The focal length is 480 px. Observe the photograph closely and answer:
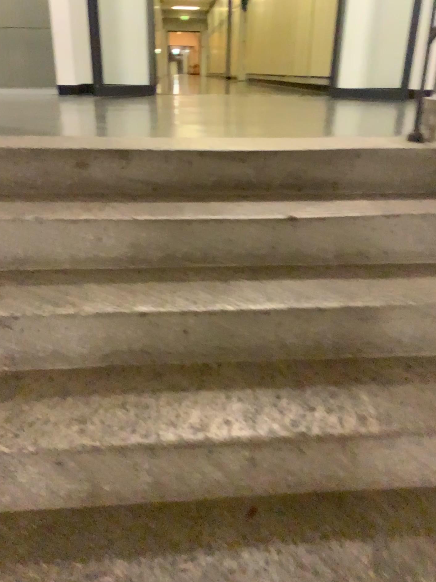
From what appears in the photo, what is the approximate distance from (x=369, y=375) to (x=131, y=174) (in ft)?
3.31

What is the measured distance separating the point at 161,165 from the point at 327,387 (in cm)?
94

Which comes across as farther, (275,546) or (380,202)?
(380,202)

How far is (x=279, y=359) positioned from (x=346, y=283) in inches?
11.5

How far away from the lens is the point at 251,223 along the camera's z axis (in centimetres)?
147

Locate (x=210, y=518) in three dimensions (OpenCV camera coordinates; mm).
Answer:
(-17, 491, 1051)

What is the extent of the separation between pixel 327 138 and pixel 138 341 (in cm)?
123

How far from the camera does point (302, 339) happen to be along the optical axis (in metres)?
1.31

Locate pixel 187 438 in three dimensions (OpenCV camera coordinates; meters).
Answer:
(-0.07, 0.31, 1.04)

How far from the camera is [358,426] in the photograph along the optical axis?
42.8 inches

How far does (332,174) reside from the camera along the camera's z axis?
173 centimetres

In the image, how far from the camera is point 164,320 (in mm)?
1245

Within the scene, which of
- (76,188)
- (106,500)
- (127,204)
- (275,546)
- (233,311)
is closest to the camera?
(275,546)

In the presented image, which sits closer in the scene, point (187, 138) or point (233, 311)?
point (233, 311)

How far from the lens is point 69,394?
1166mm

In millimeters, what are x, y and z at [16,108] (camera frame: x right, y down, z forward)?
(-1117, -1014, 2667)

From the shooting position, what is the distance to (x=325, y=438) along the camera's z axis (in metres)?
1.06

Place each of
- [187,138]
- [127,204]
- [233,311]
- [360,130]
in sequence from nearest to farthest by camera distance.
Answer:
[233,311] < [127,204] < [187,138] < [360,130]

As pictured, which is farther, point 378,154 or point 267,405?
point 378,154

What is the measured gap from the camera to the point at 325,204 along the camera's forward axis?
1571 millimetres

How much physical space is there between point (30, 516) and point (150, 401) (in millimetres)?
346

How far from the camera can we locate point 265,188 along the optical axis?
1.68 metres

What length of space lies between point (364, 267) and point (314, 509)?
760 mm
